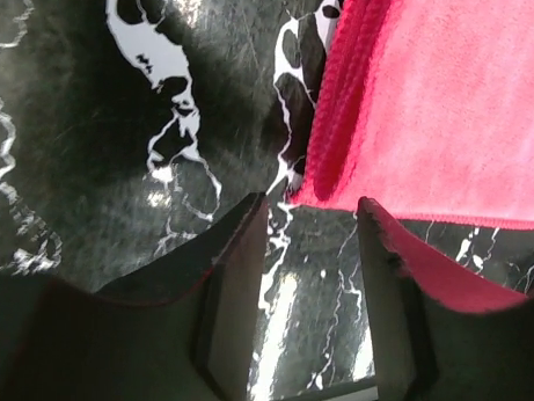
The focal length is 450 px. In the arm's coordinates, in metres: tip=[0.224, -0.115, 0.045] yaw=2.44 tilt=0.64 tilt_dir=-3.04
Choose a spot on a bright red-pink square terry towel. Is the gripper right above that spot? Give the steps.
Bright red-pink square terry towel: pixel (505, 81)
Spot straight below the gripper: (271, 165)
Error right in the image ~ 0.102 m
Error up in the image ~ 0.027 m
Image right, in the arm's axes = (cos(yaw), sin(yaw)) = (cos(2.44), sin(2.44)) = (-0.764, 0.645)
Image up, in the arm's axes = (-sin(yaw), cos(yaw)) = (-0.645, -0.764)
Move = error right * image right + error up * image up = 0.102 * (-0.764, 0.645) + 0.027 * (-0.645, -0.764) = (-0.095, 0.045) m
Goal = tip + move = (0.224, -0.115) + (-0.095, 0.045) = (0.129, -0.070) m
Distance to move = sqrt((-0.095)**2 + 0.045**2) = 0.105 m
Lined up (within 0.02 m)? 0.105 >= 0.02, so no
